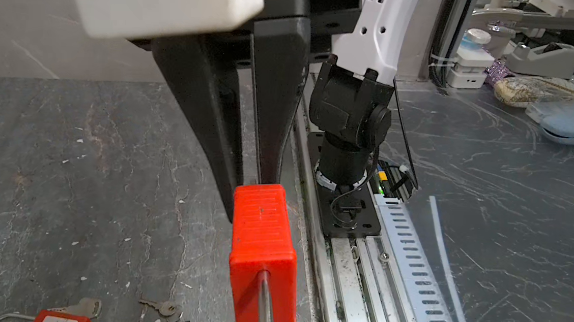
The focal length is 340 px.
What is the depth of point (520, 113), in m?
0.627
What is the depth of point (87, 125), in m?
0.544
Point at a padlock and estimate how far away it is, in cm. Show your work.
Position in the image: (263, 266)
Endpoints: (229, 265), (296, 265)
Size in the image = 296 - 229 = 67 px
Actual size ≈ 2.0 cm
Distance = focal length * actual size / size in the image = 340 * 2.0 / 67 = 10.1 cm
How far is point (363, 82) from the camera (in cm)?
34.7
